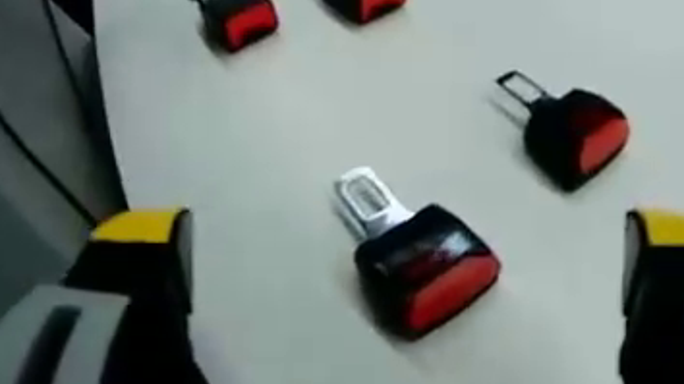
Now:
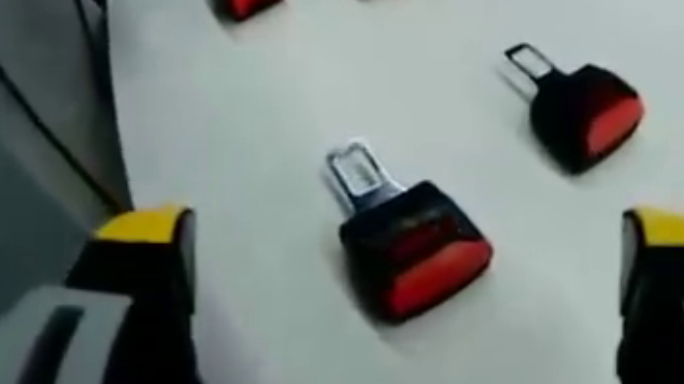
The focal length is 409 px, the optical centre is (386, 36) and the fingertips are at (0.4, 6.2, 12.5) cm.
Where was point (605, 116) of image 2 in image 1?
[595, 136]
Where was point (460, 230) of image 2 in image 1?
[469, 247]
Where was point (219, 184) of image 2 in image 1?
[224, 212]
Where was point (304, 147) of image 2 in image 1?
[308, 177]
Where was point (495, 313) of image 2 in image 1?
[504, 325]
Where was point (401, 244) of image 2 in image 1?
[413, 265]
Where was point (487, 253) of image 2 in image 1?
[496, 268]
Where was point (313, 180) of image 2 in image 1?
[322, 208]
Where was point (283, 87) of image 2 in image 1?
[282, 118]
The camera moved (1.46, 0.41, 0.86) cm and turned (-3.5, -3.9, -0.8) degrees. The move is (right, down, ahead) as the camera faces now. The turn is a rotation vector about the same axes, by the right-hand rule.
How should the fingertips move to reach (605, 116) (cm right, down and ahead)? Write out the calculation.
In image 1: (595, 136)
Lens distortion: noticeable, but triangulation still works here
Without the rotation = (595, 136) rotated by (3.5, 3.9, 0.8) degrees = (627, 116)
Shift in x = 627 - 605 = 22 px
Pixels from centre = 627 - 386 = 241 px
Depth = (focal length * move right - pixels from centre * move ahead) / shift = (409 * 1.46 - 241 * 0.86) / 22 = (597.14 - 207.26) / 22 = 389.88 / 22 = 17.7 cm
Right of the camera ~ 10.7 cm
Down from the camera ~ 4.0 cm
From the fingertips = (right, down, depth) - fingertips = (10.7, 4.0, 17.7) - (0.4, 6.2, 12.5) = (10.3, -2.2, 5.2) cm
Would the fingertips close on that exact spot? no
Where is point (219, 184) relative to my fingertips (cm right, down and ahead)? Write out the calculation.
In image 1: (224, 212)
Lens distortion: noticeable, but triangulation still works here
Without the rotation = (224, 212) rotated by (3.5, 3.9, 0.8) degrees = (257, 177)
Shift in x = 257 - 219 = 38 px
Pixels from centre = 257 - 386 = -129 px
Depth = (focal length * move right - pixels from centre * move ahead) / shift = (409 * 1.46 - (-129) * 0.86) / 38 = (597.14 - (-110.94)) / 38 = 708.08 / 38 = 18.6 cm
Right of the camera ~ -8.5 cm
Down from the camera ~ 7.6 cm
From the fingertips = (right, down, depth) - fingertips = (-8.5, 7.6, 18.6) - (0.4, 6.2, 12.5) = (-8.9, 1.4, 6.1) cm
Would the fingertips close on that exact spot? no
